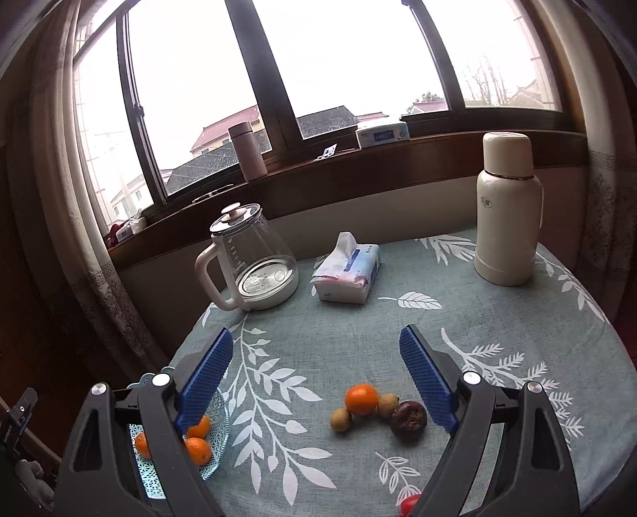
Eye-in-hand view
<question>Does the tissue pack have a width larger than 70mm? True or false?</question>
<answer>True</answer>
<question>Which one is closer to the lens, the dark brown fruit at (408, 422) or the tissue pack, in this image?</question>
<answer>The dark brown fruit</answer>
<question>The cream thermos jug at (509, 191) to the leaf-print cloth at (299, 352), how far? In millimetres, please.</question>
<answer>Roughly 400mm</answer>
